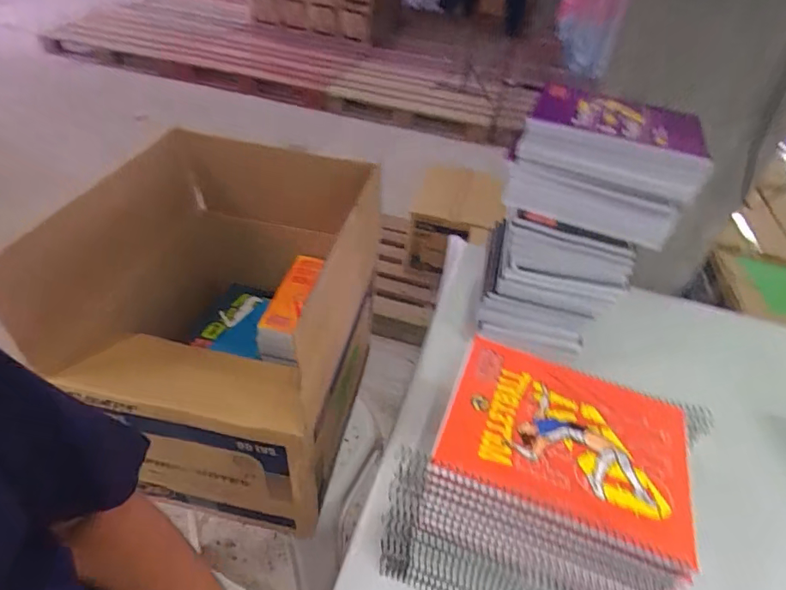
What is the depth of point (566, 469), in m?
0.395
